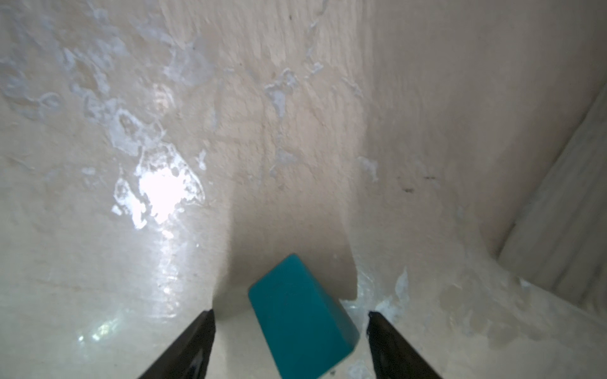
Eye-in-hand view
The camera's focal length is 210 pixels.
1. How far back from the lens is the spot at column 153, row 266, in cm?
Its depth is about 9.5 cm.
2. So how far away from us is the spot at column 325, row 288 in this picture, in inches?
About 4.1 in from the camera.
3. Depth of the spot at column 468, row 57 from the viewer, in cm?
Around 9.0 cm.
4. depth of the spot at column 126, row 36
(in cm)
Depth: 7.8 cm.
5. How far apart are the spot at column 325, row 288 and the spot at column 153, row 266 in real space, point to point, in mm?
~80 mm
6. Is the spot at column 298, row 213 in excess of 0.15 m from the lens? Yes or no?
no
